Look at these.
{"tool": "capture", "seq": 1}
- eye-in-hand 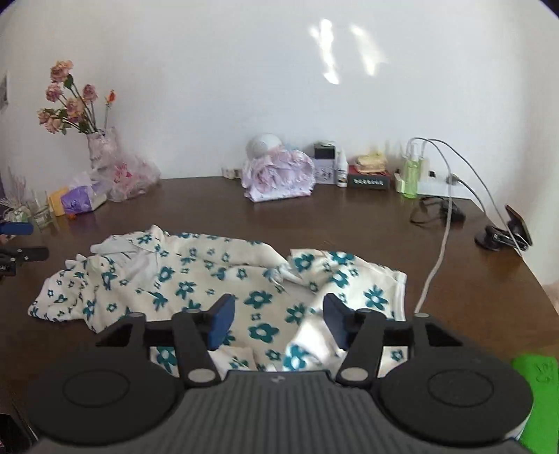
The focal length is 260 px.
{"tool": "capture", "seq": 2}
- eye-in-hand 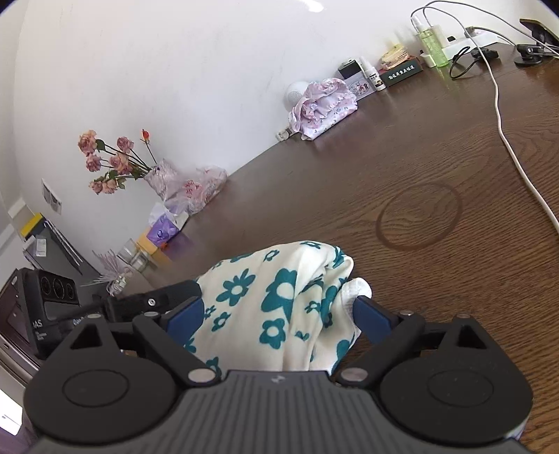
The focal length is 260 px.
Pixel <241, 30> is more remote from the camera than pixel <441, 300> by 46.2 centimeters.
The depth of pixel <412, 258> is 16.5 centimeters.
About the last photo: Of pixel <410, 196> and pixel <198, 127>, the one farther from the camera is pixel <198, 127>.
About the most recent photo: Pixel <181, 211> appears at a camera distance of 85.1 centimeters.
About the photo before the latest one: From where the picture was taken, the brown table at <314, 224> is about 46.7 centimeters away.
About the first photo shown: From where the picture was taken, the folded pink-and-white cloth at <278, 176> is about 57.0 centimeters away.
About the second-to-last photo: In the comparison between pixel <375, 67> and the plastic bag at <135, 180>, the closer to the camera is pixel <375, 67>.
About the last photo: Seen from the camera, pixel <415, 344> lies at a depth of 7.1 centimeters.
